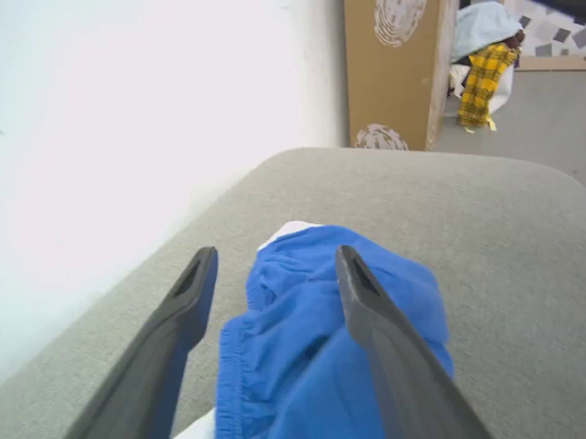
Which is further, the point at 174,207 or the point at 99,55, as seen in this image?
the point at 174,207

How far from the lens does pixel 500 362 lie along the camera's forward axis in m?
0.223

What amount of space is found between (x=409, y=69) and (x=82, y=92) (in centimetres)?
80.4

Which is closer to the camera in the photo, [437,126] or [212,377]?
[212,377]

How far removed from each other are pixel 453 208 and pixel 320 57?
2.180ft

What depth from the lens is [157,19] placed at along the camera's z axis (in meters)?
0.434

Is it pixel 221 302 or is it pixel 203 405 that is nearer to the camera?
pixel 203 405

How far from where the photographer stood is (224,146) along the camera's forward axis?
622 mm

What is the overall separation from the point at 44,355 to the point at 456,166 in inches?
21.94

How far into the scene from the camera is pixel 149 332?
0.070m

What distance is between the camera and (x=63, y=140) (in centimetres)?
37.3

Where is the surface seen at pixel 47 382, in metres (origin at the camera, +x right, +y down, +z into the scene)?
(-0.219, 0.146, 0.256)

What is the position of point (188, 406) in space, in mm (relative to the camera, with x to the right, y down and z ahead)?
(-76, 136, 215)

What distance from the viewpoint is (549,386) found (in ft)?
0.685

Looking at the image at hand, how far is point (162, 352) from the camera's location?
0.064m

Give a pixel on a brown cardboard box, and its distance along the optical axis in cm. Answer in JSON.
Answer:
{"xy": [392, 67], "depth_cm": 85.2}

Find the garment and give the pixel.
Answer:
[289, 317]

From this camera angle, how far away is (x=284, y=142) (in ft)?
2.613

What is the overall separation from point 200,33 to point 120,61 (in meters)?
0.161
